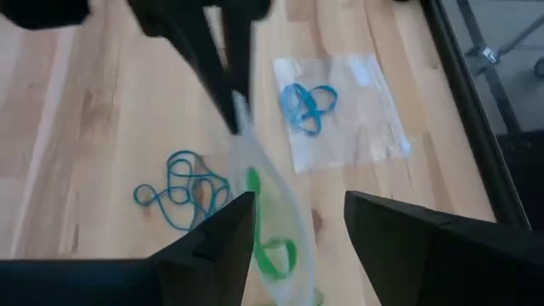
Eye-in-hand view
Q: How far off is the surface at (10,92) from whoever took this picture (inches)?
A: 12.8 inches
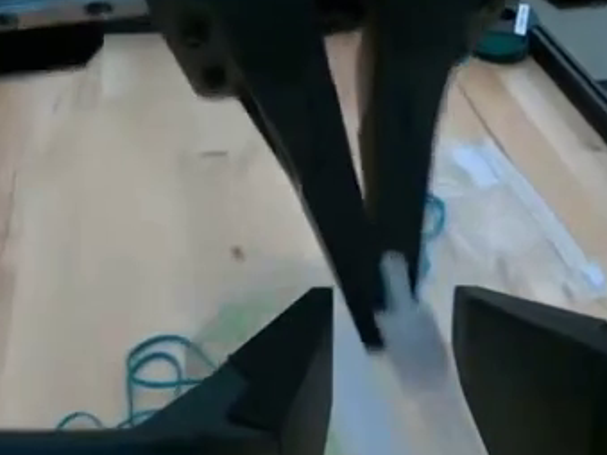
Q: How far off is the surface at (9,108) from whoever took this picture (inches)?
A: 17.4 inches
